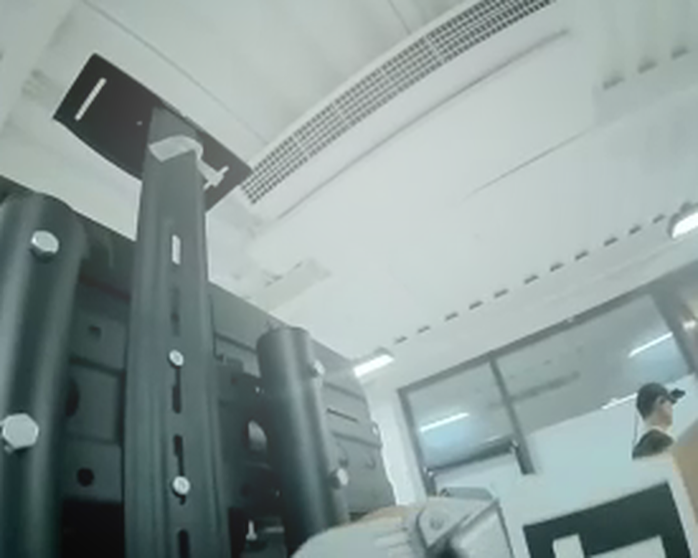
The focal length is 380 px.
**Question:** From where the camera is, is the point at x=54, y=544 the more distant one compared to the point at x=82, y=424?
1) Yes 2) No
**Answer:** 2)

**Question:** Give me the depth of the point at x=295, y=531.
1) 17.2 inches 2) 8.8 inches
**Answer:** 2)

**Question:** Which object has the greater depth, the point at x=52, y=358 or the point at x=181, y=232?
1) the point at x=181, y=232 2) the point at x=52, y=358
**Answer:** 1)

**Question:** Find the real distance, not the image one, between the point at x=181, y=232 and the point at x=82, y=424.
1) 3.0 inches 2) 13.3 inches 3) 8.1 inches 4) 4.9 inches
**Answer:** 3)

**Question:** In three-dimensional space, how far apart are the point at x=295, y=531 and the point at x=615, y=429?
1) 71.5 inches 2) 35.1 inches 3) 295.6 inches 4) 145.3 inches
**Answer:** 4)

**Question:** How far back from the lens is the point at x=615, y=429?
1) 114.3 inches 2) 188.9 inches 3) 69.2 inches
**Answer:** 1)

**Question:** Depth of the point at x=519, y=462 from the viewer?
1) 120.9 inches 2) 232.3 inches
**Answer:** 1)

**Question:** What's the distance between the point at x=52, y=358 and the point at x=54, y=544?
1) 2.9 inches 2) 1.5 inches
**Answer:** 1)

